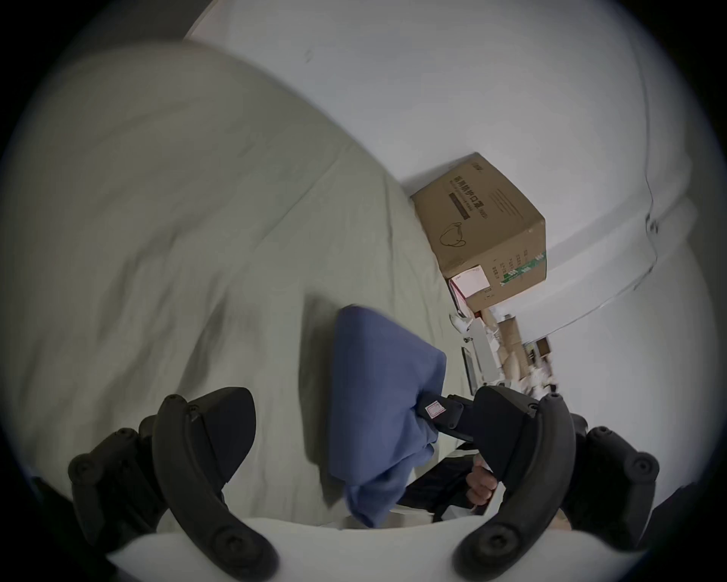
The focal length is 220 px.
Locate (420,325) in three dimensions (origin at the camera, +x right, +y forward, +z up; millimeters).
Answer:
(109, 406, -64)

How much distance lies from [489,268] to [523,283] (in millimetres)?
310

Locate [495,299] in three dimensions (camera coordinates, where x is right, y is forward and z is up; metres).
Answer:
(0.718, 1.037, -0.043)

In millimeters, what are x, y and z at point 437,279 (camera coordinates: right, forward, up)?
(243, 687, 41)

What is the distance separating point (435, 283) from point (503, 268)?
1.430 ft

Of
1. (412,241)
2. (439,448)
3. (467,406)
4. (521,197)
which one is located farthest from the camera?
(521,197)

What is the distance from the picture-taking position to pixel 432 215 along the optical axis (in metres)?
1.005

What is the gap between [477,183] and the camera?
90.0 centimetres

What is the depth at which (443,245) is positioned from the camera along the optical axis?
35.10 inches

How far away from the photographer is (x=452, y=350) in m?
0.541

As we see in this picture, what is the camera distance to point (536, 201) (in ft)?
3.679

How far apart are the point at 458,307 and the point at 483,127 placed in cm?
92.9

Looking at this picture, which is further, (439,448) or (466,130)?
(466,130)

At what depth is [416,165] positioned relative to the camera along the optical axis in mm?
1009

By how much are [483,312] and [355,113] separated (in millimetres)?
1309

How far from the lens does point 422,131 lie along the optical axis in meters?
0.836

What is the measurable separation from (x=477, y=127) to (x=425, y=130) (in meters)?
0.285

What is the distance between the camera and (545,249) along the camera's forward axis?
2.300 ft

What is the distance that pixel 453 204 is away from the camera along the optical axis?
95.0 centimetres

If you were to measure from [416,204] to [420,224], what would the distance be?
0.251 meters

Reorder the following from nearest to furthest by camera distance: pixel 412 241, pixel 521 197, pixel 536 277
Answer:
pixel 412 241
pixel 521 197
pixel 536 277

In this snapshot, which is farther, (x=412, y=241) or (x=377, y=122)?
(x=377, y=122)
